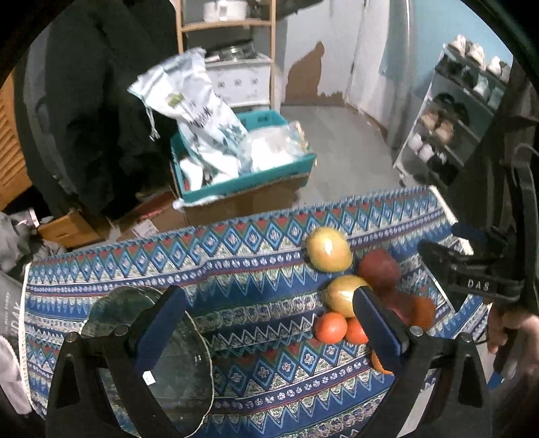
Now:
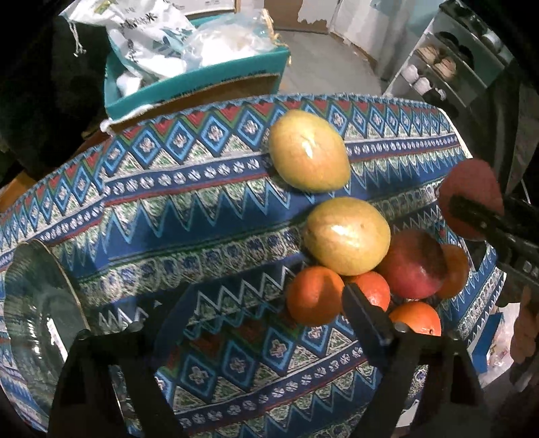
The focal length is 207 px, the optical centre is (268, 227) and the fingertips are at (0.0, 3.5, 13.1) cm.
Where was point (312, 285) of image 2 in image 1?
[330, 321]
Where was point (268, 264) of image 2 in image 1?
[305, 312]
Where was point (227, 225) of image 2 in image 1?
[283, 291]
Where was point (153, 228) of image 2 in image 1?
[242, 290]
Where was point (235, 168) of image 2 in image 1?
[286, 258]
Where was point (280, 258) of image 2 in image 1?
[311, 309]
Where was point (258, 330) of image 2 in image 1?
[298, 347]
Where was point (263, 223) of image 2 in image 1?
[302, 290]
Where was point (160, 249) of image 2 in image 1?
[247, 302]
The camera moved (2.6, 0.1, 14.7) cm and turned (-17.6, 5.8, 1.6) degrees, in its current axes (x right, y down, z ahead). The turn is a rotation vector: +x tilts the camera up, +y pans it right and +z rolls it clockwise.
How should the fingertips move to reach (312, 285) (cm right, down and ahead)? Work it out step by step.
Same point in image 1: (330, 321)
Lens distortion: too large to triangulate
Depth by eye ≈ 13.8 cm
Right of the camera ≈ 3.1 cm
Down from the camera ≈ 4.1 cm
From the fingertips = (right, down, depth) − fingertips = (3.1, 4.1, 13.8) − (0.0, 3.5, 13.1) = (3.1, 0.6, 0.7) cm
Between the fingers? maybe
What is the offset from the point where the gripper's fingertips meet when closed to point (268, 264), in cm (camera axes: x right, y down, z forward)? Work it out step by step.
Same point in image 1: (305, 312)
Lens distortion: too large to triangulate
Depth by eye ≈ 17.2 cm
Right of the camera = (x − centre x) × depth ÷ focal length = (268 − 268) × 17.2 ÷ 207 = 0.0 cm
Down from the camera = (y − centre y) × depth ÷ focal length = (264 − 227) × 17.2 ÷ 207 = 3.1 cm
From the fingertips = (right, down, depth) − fingertips = (0.0, 3.1, 17.2) − (0.0, 3.5, 13.1) = (0.0, -0.4, 4.1) cm
Between the fingers? no
